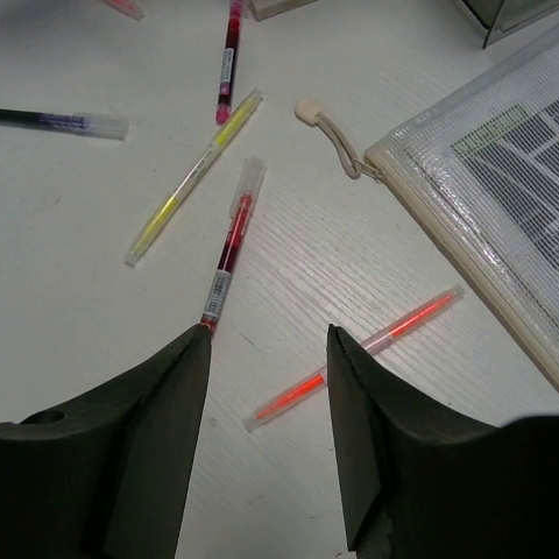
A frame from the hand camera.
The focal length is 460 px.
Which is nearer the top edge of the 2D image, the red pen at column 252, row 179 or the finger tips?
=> The red pen at column 252, row 179 is nearer the top of the 2D image than the finger tips.
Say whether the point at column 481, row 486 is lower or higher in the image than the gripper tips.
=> The point at column 481, row 486 is lower in the image.
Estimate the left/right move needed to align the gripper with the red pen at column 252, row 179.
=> Laterally, the red pen at column 252, row 179 lies away from the gripper tips by 18 millimeters to the left.
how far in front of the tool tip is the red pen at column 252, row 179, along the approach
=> Looking down the gripper's axis, the fingertips are behind the red pen at column 252, row 179 by 166 millimeters.
